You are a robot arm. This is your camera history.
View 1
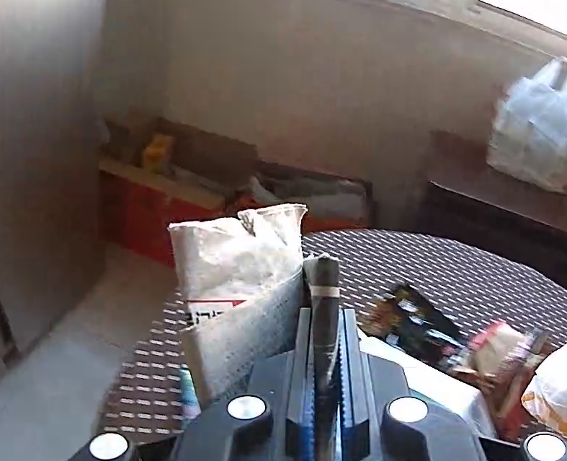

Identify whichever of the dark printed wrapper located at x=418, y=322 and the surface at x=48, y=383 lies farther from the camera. The surface at x=48, y=383
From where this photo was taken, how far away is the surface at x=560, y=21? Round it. 103 cm
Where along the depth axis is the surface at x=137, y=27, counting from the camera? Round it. 132 cm
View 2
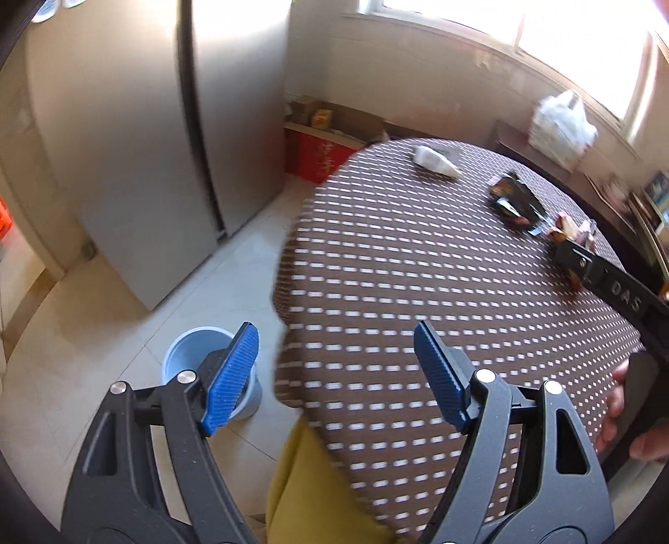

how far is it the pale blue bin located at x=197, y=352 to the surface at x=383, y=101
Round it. 131 cm
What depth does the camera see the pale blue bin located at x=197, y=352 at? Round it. 61 cm
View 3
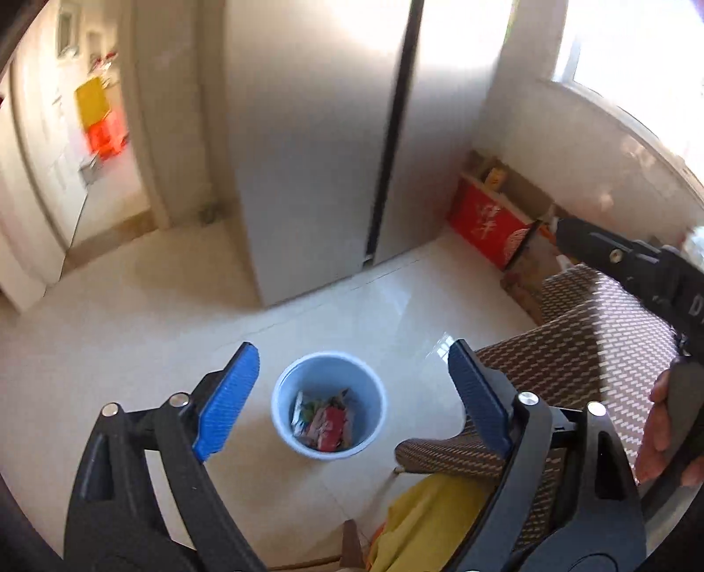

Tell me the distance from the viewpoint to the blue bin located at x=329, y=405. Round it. 69 cm
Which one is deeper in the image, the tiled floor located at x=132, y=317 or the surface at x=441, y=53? The tiled floor located at x=132, y=317
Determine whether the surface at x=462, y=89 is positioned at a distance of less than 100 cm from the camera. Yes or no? Yes
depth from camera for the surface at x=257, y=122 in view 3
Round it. 48 cm
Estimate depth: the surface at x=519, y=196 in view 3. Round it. 120 cm
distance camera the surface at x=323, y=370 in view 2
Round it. 15 cm
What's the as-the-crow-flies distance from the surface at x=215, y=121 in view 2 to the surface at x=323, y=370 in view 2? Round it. 85 cm
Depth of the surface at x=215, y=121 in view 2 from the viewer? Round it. 70 cm
